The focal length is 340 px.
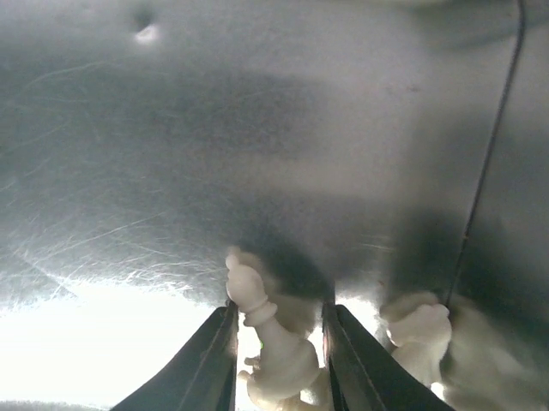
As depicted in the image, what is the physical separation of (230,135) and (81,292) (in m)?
0.06

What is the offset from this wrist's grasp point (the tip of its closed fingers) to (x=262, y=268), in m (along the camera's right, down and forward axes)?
(-0.005, -0.016, 0.001)

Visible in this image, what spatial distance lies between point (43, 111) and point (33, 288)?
0.05m

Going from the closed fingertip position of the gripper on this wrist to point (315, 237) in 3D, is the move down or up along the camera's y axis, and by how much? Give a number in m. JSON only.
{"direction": "up", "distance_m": 0.025}

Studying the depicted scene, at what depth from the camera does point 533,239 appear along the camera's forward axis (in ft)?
0.26

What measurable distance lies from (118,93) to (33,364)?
87 millimetres

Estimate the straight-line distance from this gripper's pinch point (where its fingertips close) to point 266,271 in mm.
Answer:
15

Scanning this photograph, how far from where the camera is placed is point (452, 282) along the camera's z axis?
0.10m

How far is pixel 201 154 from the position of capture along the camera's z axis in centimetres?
8.8

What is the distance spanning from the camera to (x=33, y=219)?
0.301 feet

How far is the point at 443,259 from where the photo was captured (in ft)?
0.32

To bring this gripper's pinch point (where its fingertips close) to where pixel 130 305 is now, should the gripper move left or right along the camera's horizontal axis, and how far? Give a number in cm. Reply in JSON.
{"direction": "left", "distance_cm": 4.4}

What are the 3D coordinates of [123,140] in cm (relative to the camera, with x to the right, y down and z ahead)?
(-3.9, -1.7, 8.7)

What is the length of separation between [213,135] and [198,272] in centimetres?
3.9

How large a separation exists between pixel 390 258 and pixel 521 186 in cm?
3.7

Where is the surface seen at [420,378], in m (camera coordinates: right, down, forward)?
(0.041, 0.048, 0.092)

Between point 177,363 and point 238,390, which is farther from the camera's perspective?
point 238,390

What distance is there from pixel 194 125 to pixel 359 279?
0.06m

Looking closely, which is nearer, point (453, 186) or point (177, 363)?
point (177, 363)

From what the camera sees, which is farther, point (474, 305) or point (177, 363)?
point (474, 305)

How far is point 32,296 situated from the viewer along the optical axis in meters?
0.10

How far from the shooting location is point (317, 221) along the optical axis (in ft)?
0.31

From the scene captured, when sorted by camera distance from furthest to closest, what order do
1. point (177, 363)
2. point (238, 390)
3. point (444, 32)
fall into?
point (238, 390), point (444, 32), point (177, 363)

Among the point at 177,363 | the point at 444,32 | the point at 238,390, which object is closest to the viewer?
the point at 177,363

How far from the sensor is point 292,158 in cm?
8.9

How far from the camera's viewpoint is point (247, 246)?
0.10 m

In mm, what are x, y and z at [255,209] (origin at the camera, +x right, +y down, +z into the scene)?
(-4, 1, 92)
